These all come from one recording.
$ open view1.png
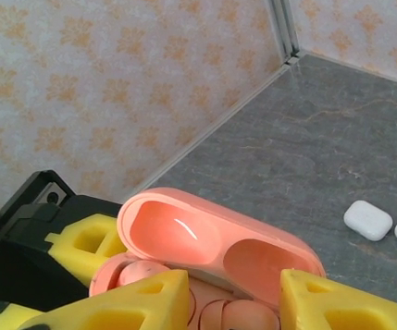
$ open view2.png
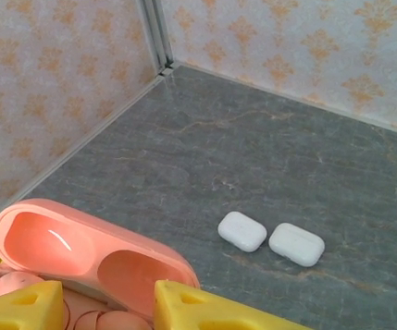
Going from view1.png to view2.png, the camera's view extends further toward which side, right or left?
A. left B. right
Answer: B.
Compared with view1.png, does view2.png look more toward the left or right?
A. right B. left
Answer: A.
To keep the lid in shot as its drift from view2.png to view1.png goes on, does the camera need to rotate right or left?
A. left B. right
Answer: B.
